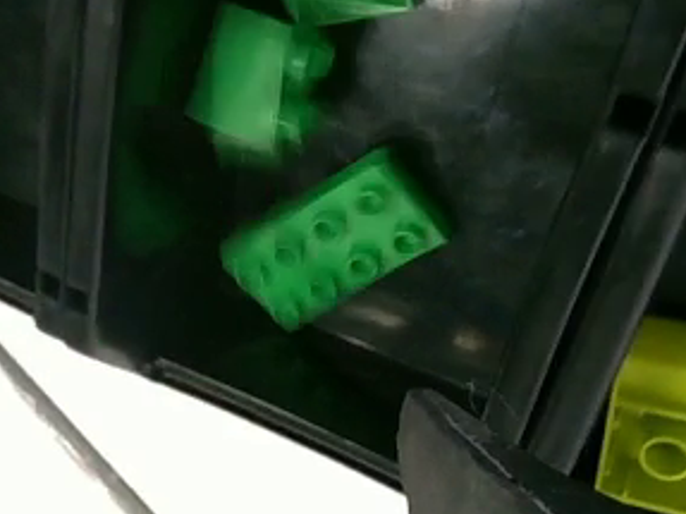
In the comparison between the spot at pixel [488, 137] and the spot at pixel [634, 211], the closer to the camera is the spot at pixel [634, 211].
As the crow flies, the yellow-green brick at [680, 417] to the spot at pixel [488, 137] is 87 mm.
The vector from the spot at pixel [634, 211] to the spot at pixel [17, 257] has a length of 211 mm.
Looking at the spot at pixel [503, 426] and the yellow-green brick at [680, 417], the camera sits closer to the spot at pixel [503, 426].
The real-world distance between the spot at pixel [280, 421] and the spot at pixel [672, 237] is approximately 141 mm.
